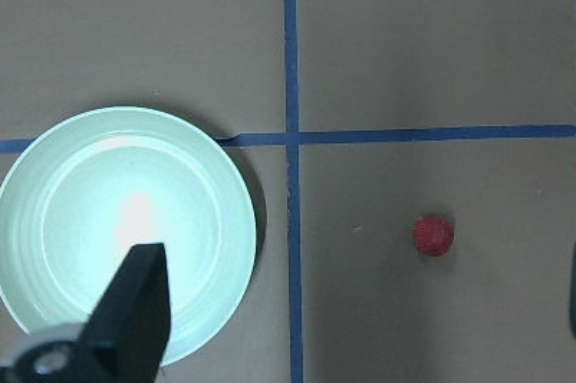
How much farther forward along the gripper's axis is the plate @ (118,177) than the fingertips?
0.340m

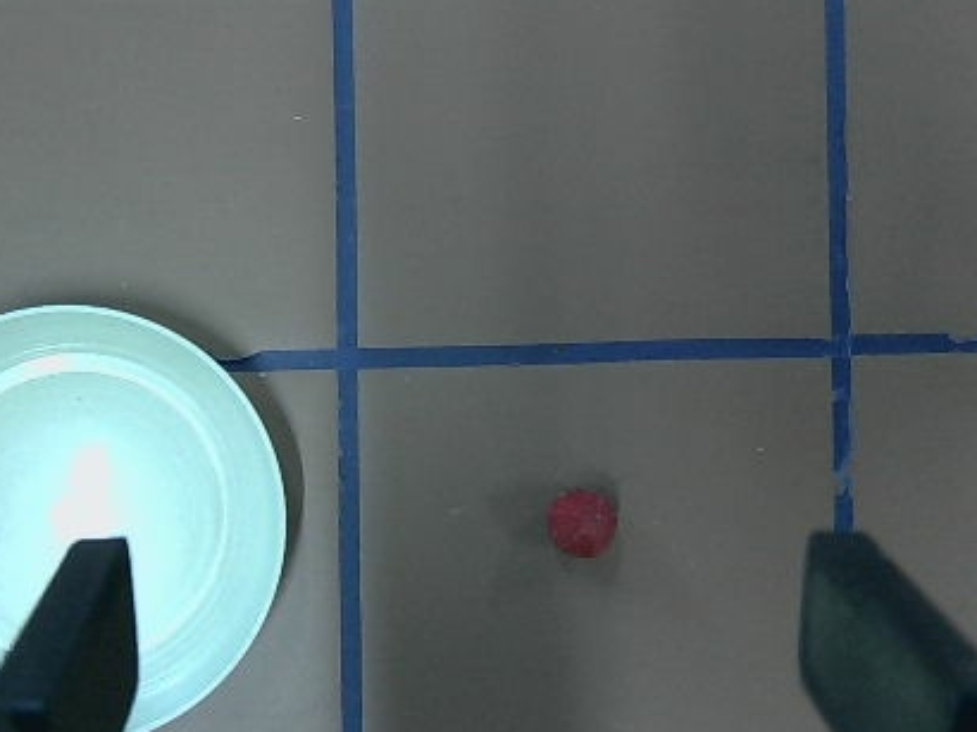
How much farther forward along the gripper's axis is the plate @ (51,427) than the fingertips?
0.338m

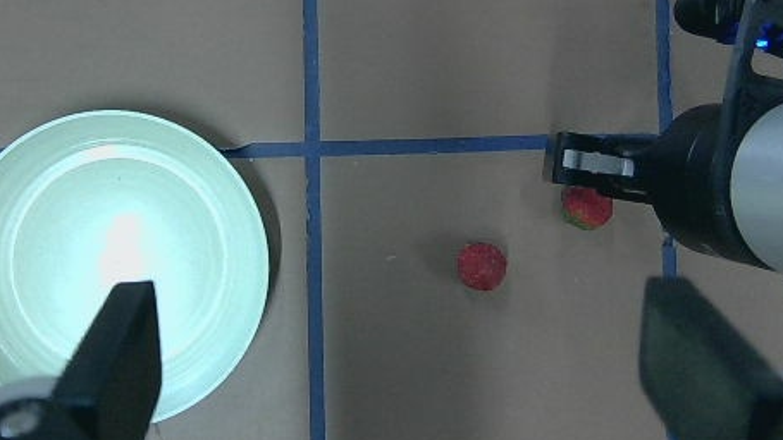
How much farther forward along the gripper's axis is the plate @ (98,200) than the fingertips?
0.339m

